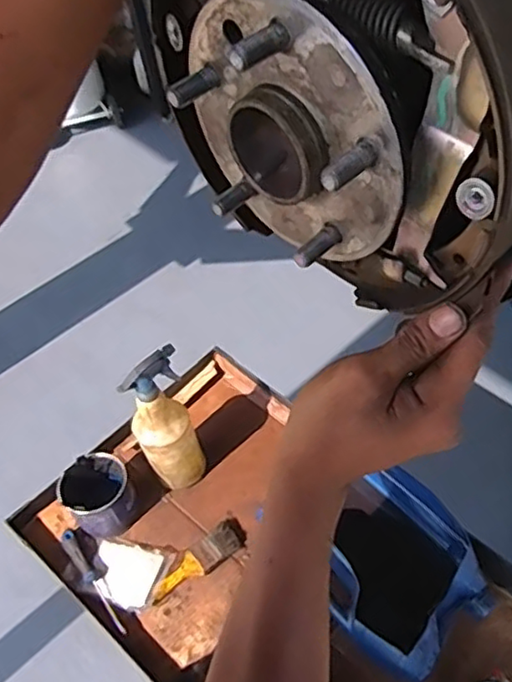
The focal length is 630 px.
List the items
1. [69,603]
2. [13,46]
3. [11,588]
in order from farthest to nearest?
1. [11,588]
2. [69,603]
3. [13,46]

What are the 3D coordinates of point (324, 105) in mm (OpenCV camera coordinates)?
(34, -114, 308)

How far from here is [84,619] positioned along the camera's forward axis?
1.681 metres

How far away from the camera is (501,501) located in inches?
81.90

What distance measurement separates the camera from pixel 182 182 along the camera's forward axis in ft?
8.702

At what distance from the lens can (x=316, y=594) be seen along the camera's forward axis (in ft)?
1.147

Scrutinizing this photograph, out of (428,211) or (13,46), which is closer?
(13,46)

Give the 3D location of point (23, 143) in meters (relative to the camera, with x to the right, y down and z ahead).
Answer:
(-0.106, -0.091, 0.305)

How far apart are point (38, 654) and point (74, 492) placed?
3.187ft

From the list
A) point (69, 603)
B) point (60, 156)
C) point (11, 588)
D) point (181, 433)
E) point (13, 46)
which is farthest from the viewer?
point (60, 156)

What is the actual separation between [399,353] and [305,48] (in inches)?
6.12

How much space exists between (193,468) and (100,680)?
0.933 meters

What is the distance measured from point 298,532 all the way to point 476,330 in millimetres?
151

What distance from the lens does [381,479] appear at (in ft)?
3.234

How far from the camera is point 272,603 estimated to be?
0.358 metres

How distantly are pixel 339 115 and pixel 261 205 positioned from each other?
10.8 cm

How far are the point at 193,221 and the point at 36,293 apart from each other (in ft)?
2.109

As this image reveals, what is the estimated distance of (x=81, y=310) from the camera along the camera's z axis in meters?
2.347

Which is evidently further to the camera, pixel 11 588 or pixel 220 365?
pixel 11 588

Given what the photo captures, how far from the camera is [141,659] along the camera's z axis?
2.946 feet

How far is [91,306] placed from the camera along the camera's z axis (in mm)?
2358

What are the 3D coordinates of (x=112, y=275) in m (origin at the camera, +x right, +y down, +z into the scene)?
(-0.527, -0.241, 2.423)
